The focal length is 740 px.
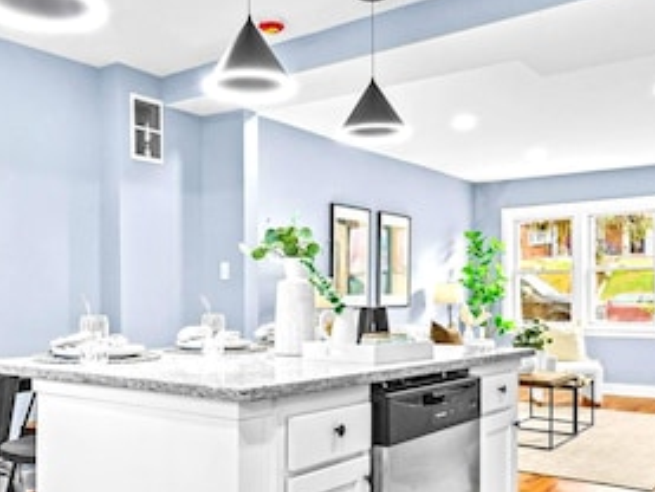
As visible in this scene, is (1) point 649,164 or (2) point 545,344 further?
(1) point 649,164

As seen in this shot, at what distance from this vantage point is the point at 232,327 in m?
5.18

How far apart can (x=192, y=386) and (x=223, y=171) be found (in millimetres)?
3756

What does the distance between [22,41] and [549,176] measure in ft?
21.3

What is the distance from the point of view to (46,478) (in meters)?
1.94

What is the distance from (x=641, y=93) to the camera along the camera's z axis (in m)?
5.64

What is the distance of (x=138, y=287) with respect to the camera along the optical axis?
4.69 metres

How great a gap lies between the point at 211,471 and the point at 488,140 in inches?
236

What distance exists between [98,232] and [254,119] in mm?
1340

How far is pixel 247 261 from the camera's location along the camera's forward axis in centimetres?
514

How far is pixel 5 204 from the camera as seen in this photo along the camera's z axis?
4177mm

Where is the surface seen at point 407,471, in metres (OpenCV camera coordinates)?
(0.22, 0.63, 2.02)

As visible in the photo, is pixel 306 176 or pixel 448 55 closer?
pixel 448 55

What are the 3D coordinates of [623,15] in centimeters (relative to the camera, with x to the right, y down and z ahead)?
(129, -100, 348)

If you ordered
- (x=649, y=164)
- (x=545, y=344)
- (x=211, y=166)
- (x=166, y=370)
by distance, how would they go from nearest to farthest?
(x=166, y=370) → (x=211, y=166) → (x=545, y=344) → (x=649, y=164)

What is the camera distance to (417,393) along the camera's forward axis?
2102 millimetres

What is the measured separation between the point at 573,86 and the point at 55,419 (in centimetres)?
456

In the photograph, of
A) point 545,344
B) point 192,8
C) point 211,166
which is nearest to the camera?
point 192,8

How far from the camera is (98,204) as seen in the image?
4.69m

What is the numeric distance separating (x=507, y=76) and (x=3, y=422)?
3.77 meters

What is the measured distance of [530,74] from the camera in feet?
16.8

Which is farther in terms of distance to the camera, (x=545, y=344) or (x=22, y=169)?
(x=545, y=344)

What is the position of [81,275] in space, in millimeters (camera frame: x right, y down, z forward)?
(-1531, 194, 4551)
